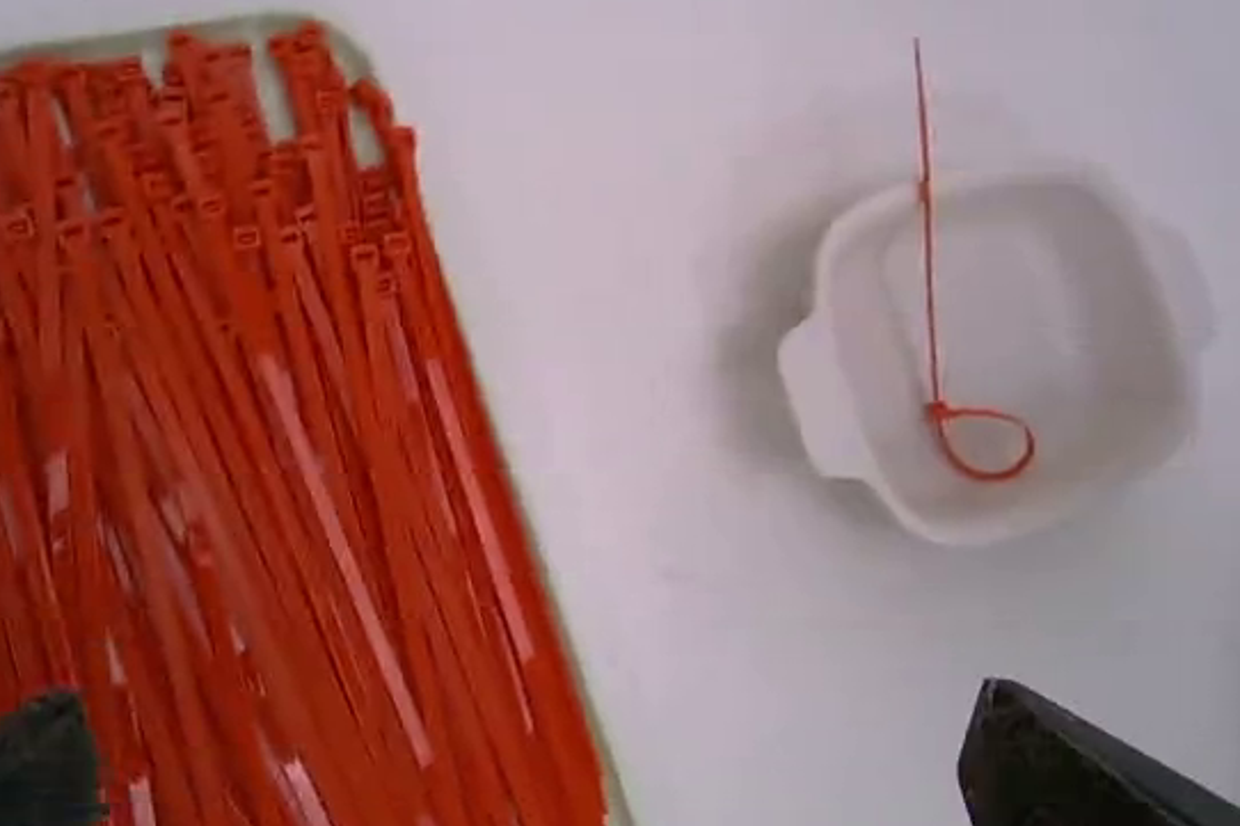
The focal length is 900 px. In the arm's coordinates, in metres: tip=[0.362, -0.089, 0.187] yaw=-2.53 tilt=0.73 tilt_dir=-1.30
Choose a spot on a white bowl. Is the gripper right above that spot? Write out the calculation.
White bowl: pixel (1074, 303)
Where the gripper would land: (343, 654)
Offset right in the image ≈ 0.335 m
Offset up in the image ≈ 0.155 m
Image right, in the arm's axes = (cos(yaw), sin(yaw)) = (cos(-2.53), sin(-2.53)) = (-0.819, -0.574)
Image up, in the arm's axes = (-sin(yaw), cos(yaw)) = (0.574, -0.819)
Move = offset right * image right + offset up * image up = 0.335 * (-0.819, -0.574) + 0.155 * (0.574, -0.819) = (-0.185, -0.319) m
New position = tip + move = (0.362, -0.089) + (-0.185, -0.319) = (0.177, -0.408) m
Distance to move = sqrt((-0.185)^2 + (-0.319)^2) = 0.369 m
Lined up (within 0.02 m)? 0.369 >= 0.02, so no
